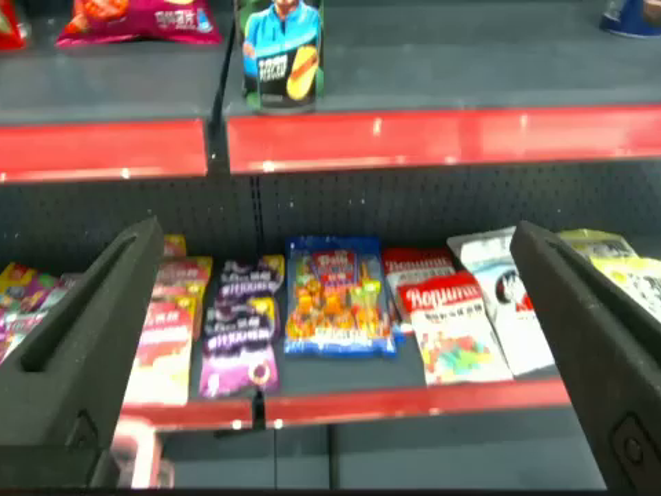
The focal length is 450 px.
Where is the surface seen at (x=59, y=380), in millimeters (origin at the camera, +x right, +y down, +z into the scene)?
(-48, 24, 77)

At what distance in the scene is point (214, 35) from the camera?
1.502ft

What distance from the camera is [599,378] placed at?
0.307 feet

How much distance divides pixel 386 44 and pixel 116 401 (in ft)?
1.421

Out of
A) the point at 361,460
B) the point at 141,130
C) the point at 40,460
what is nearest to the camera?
the point at 40,460

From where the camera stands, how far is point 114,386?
9.4cm

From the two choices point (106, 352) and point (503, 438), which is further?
point (503, 438)

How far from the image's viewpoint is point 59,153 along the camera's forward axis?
0.325 metres

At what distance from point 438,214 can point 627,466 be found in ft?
2.416

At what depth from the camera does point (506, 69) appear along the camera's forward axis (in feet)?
1.277

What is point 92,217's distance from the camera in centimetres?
72.0

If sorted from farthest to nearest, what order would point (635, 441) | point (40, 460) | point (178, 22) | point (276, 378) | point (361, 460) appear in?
1. point (361, 460)
2. point (276, 378)
3. point (178, 22)
4. point (635, 441)
5. point (40, 460)

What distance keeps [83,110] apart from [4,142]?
6.1 centimetres

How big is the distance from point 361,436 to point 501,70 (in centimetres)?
81.7

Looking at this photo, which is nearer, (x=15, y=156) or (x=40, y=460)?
(x=40, y=460)

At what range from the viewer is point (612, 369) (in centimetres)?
9.0

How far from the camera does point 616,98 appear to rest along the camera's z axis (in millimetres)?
345

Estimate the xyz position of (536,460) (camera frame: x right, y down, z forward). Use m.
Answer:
(0.440, 0.456, 0.970)

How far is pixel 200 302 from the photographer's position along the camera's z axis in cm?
69.4

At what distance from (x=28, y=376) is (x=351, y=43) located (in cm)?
44.4

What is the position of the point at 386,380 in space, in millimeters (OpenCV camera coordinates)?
(77, 184, 622)

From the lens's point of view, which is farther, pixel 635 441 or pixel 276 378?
pixel 276 378

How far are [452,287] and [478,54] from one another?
0.365 metres
